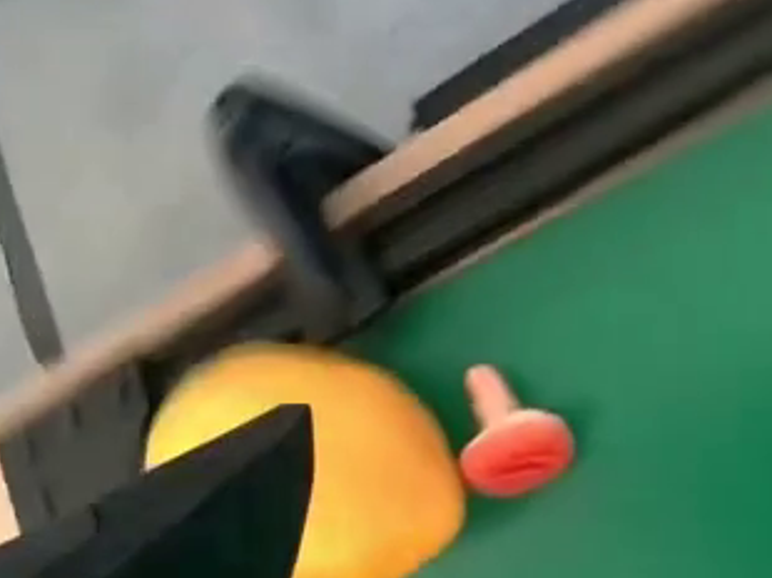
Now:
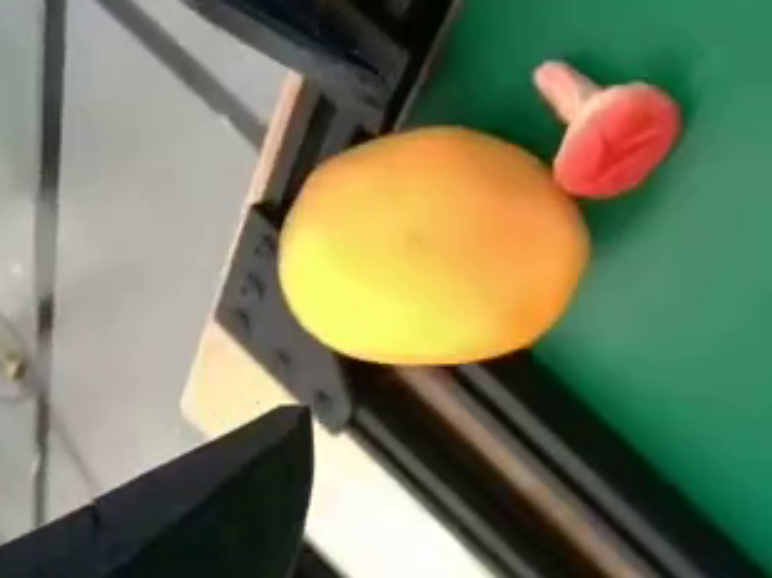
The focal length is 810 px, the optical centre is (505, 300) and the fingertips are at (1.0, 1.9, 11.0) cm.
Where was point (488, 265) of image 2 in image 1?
[378, 501]
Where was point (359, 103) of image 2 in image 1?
[318, 313]
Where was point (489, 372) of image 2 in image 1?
out of view
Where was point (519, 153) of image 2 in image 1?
[435, 425]
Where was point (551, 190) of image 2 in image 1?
[452, 468]
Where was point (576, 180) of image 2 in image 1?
[476, 471]
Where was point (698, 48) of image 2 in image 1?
[604, 409]
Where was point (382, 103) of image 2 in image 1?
[342, 324]
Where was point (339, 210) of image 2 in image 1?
[266, 389]
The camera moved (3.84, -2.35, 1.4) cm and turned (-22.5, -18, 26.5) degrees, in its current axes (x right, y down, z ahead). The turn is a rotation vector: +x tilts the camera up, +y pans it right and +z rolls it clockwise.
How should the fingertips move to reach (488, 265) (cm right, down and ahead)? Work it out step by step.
In image 1: (378, 501)
Lens distortion: small
With the camera's turn undone = (378, 501) rotated by (22.5, 18, -26.5) degrees = (658, 163)
Disparity in x = 658 - 488 = 170 px
Pixels from centre = 658 - 505 = 153 px
Depth = (focal length · move right - pixels from centre · move ahead) / disparity = (810 · 3.84 - 153 · 1.4) / 170 = (3110.4 - 214.2) / 170 = 2896.2 / 170 = 17.0 cm
Right of the camera = (x - centre x) · depth / focal length = (488 - 505) · 17.0 / 810 = -0.4 cm
Down from the camera = (y - centre y) · depth / focal length = (265 - 300) · 17.0 / 810 = -0.7 cm
From the fingertips = (right, down, depth) - fingertips = (-0.4, -0.7, 17.0) - (1.0, 1.9, 11.0) = (-1.4, -2.6, 6.0) cm
Would closing now pinch that exact spot? no
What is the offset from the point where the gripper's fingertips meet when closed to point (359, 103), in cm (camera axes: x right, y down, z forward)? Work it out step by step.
In image 1: (318, 313)
Lens distortion: small
With the camera's turn undone = (318, 313) rotated by (22.5, 18, -26.5) degrees = (517, 21)
Disparity in x = 517 - 359 = 158 px
Pixels from centre = 517 - 505 = 12 px
Depth = (focal length · move right - pixels from centre · move ahead) / disparity = (810 · 3.84 - 12 · 1.4) / 158 = (3110.4 - 16.8) / 158 = 3093.6 / 158 = 19.6 cm
Right of the camera = (x - centre x) · depth / focal length = (359 - 505) · 19.6 / 810 = -3.5 cm
Down from the camera = (y - centre y) · depth / focal length = (103 - 300) · 19.6 / 810 = -4.8 cm
From the fingertips = (right, down, depth) - fingertips = (-3.5, -4.8, 19.6) - (1.0, 1.9, 11.0) = (-4.5, -6.7, 8.6) cm
Would closing now pinch that exact spot? no
